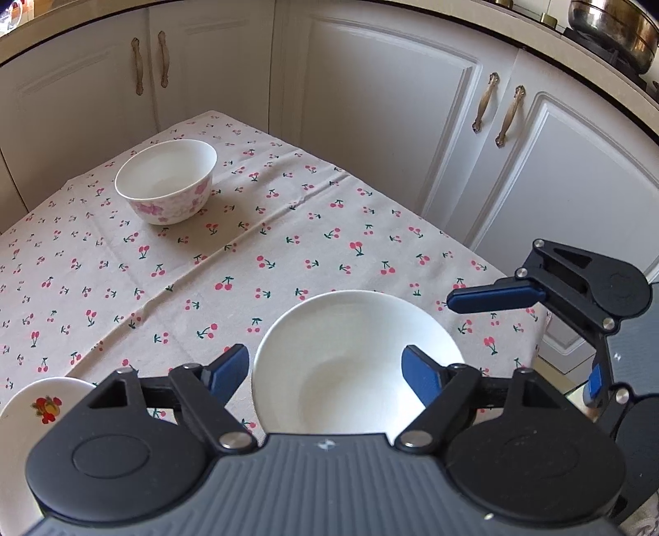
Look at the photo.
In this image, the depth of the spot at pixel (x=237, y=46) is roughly 607 millimeters.
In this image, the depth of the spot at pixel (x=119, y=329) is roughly 205 millimeters.
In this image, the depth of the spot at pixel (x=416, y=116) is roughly 604 millimeters.
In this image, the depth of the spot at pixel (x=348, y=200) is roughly 333 millimeters.
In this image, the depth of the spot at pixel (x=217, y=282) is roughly 252 millimeters.
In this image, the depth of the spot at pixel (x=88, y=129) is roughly 447 millimeters.
